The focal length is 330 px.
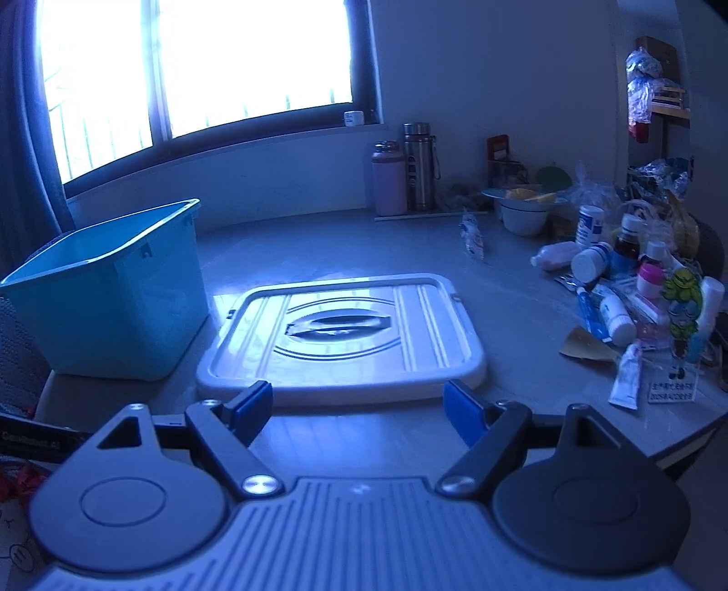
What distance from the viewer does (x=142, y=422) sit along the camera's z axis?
0.236 ft

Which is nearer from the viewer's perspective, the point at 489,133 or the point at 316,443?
the point at 316,443

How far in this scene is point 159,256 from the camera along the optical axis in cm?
33.5

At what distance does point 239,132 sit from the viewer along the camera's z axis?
936 millimetres

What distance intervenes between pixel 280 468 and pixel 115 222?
0.466 m

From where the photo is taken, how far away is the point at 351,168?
0.867m

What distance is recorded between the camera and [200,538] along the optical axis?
39 millimetres

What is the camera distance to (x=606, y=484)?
45 mm

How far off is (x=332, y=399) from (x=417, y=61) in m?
0.847

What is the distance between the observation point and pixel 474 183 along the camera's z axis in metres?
0.838

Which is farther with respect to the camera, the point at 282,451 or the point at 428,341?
the point at 428,341

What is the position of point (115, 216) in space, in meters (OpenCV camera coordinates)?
(-0.825, -0.301, 0.905)

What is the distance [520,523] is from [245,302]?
47.0 centimetres

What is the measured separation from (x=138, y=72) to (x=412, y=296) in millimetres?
1231

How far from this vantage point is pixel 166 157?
0.930 meters

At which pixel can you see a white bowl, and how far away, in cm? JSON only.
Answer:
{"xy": [523, 213], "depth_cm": 60.8}

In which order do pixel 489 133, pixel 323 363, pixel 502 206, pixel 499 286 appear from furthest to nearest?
pixel 489 133
pixel 502 206
pixel 499 286
pixel 323 363

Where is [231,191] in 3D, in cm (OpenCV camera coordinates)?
(-36.6, -32.9, 89.8)
